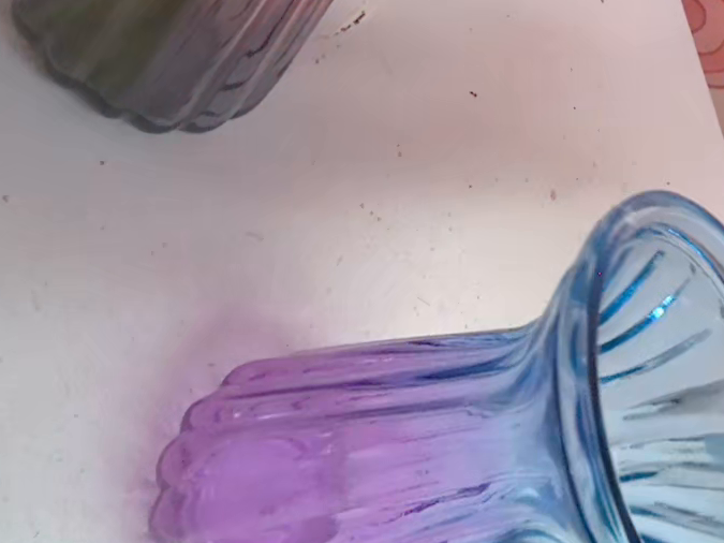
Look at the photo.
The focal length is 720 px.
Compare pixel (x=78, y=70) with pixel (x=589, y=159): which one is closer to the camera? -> That would be pixel (x=78, y=70).
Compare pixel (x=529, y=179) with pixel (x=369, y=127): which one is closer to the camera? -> That would be pixel (x=369, y=127).
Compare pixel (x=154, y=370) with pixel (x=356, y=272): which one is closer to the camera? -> That would be pixel (x=154, y=370).
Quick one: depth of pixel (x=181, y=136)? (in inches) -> Roughly 13.8 in from the viewpoint.
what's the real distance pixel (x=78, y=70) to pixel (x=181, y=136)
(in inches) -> approx 2.0 in
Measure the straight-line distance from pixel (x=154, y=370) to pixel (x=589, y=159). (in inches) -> ~13.5 in
